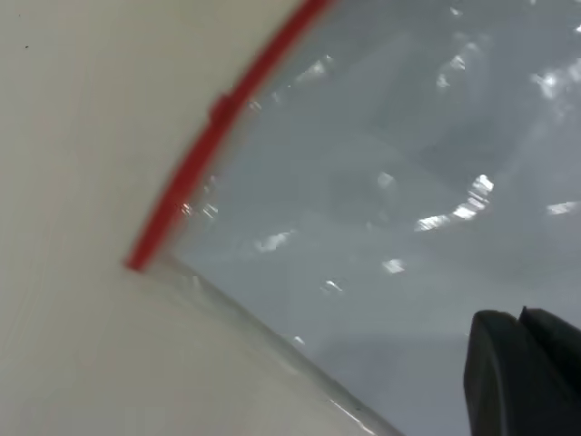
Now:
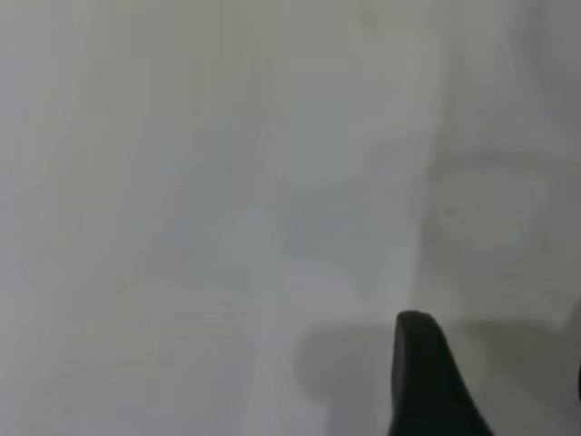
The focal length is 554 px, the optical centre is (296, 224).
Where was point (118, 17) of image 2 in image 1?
[191, 38]
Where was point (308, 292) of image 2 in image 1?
[331, 271]
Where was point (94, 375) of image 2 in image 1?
[157, 324]
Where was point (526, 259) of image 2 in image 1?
[509, 257]
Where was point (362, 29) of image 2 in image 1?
[391, 61]
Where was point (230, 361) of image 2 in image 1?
[265, 321]
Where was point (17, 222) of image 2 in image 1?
[102, 199]
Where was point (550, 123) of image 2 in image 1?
[538, 148]
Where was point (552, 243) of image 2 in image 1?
[530, 246]
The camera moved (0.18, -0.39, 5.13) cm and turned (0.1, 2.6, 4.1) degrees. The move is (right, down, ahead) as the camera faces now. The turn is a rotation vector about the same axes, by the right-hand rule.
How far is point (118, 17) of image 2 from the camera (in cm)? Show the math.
In image 1: (191, 38)
Lens distortion: small
Without the rotation = (191, 38) rotated by (-0.1, -2.6, -4.1) degrees = (152, 46)
Shift in x = 152 - 118 = 34 px
Pixels from centre = 152 - 296 = -144 px
Depth = (focal length * move right - pixels from centre * move ahead) / shift = (554 * 0.18 - (-144) * 5.13) / 34 = (99.72 - (-738.72)) / 34 = 838.44 / 34 = 24.7 cm
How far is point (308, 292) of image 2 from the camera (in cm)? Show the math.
In image 1: (331, 271)
Lens distortion: small
Without the rotation = (331, 271) rotated by (-0.1, -2.6, -4.1) degrees = (309, 270)
Shift in y = 270 - 292 = -22 px
Pixels from centre = 270 - 224 = 46 px
Depth = (focal length * move down - pixels from centre * move ahead) / shift = (554 * (-0.39) - 46 * 5.13) / (-22) = (-216.06 - 235.98) / (-22) = -452.04 / (-22) = 20.5 cm
